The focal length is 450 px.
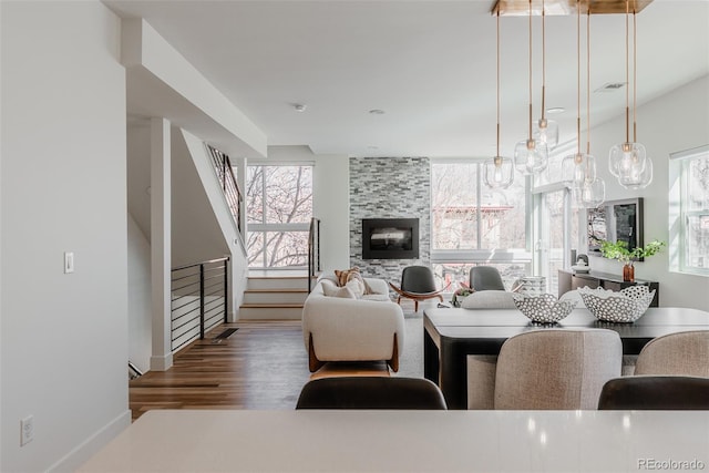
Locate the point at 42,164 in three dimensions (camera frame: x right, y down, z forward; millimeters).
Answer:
(-1461, -337, 2096)

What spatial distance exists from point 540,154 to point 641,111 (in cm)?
342

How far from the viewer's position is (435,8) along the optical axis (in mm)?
2768

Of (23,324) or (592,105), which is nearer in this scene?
(23,324)

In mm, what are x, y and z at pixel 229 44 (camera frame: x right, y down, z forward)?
(-906, -1394, 3252)

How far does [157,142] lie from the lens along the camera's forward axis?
13.7 feet

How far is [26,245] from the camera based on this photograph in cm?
199

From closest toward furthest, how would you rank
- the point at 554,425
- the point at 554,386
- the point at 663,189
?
the point at 554,425 → the point at 554,386 → the point at 663,189

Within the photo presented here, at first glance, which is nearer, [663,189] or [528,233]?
[663,189]

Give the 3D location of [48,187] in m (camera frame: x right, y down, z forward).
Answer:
(-1.46, -0.23, 2.13)

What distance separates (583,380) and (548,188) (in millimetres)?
6578

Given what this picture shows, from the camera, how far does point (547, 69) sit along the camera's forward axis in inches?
151

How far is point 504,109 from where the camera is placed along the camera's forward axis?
512 centimetres

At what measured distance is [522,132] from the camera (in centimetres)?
636

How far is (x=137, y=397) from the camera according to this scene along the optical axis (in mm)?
3504

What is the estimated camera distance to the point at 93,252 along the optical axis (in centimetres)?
251

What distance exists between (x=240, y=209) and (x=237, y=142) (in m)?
2.24

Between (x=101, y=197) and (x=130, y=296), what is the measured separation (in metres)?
3.69

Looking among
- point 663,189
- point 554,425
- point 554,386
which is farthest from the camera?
point 663,189

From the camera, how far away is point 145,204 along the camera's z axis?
5.47 metres

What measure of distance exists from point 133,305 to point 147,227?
1026 mm

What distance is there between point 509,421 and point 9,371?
203 centimetres

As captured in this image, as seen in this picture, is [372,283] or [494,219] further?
[494,219]
